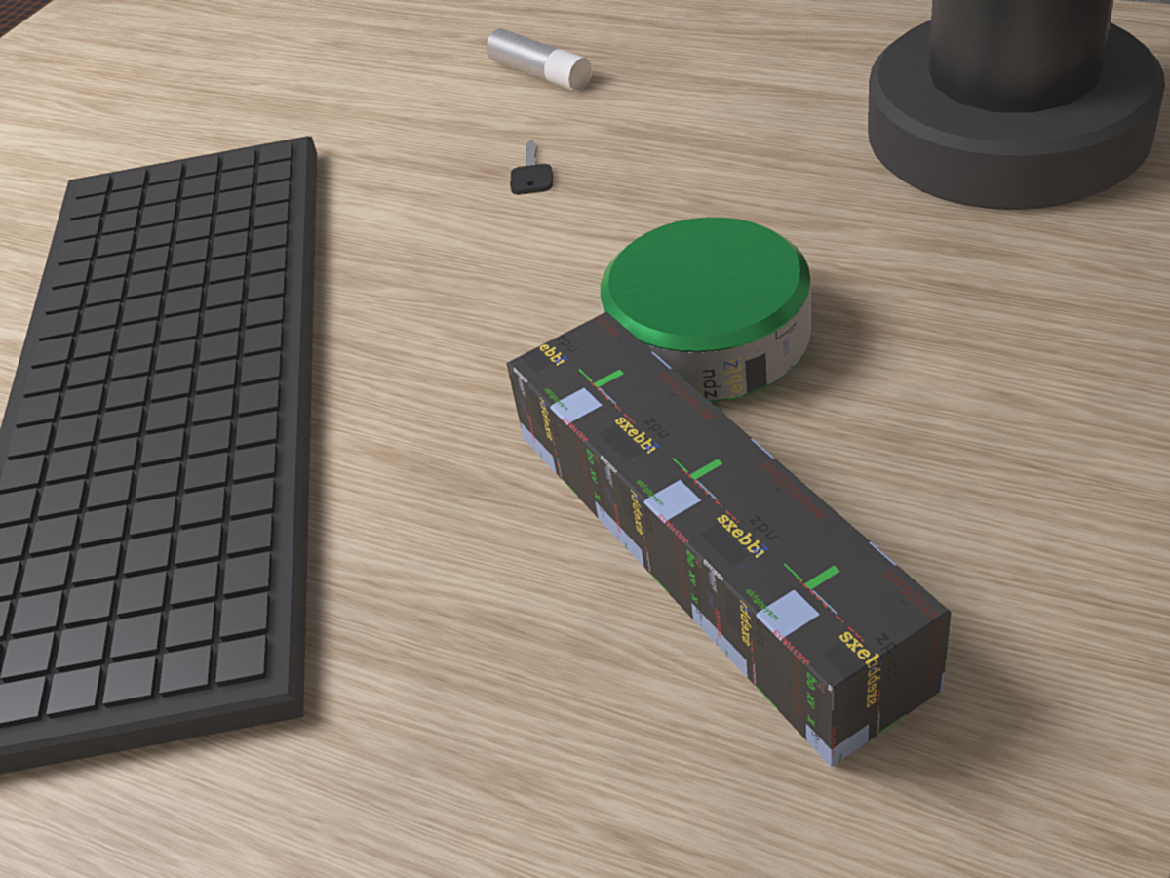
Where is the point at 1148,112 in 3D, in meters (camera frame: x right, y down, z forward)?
(0.246, -0.142, 0.573)

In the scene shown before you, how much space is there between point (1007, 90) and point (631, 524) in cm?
27.5

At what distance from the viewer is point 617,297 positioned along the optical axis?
0.52 meters

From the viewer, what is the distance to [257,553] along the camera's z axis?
478 millimetres

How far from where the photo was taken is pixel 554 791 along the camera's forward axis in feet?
1.34

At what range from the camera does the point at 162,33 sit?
2.708 ft

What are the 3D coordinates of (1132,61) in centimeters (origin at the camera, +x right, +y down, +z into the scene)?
(24.9, -17.2, 59.7)

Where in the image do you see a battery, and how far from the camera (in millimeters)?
[539, 59], 709 millimeters

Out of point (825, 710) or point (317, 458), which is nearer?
point (825, 710)

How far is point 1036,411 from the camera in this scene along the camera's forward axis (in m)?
0.50

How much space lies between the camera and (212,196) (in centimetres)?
64.9

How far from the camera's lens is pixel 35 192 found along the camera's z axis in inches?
27.83

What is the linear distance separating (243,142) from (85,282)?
0.14 m

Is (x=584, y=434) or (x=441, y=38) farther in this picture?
(x=441, y=38)

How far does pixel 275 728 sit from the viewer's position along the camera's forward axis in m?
0.44

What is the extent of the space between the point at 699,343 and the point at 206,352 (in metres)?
0.21

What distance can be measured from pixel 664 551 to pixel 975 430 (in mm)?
139

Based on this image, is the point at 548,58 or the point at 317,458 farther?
the point at 548,58

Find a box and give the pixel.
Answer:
[734,538]
